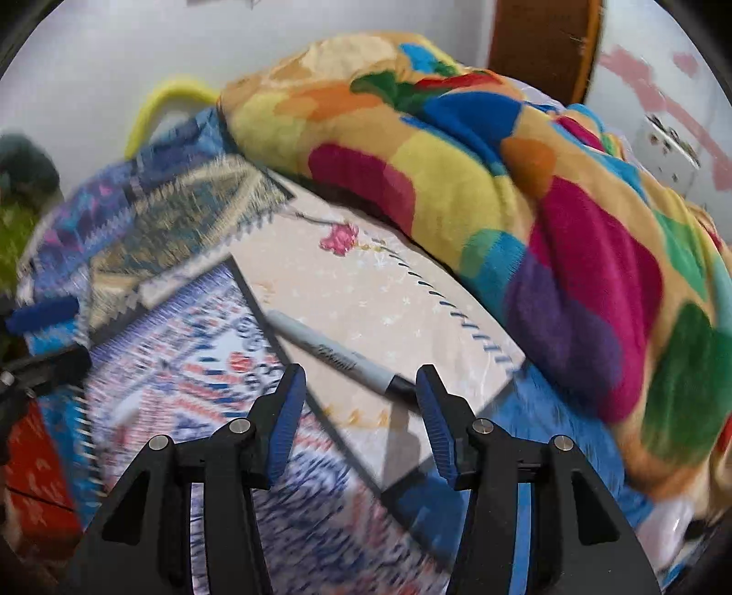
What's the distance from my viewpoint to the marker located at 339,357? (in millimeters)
164 mm.
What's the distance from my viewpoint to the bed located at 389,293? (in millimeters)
189 mm.
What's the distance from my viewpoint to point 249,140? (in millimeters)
364 mm.
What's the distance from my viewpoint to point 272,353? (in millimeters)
169 mm.
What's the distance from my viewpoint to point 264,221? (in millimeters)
242 mm.
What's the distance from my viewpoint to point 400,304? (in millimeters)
184 mm.
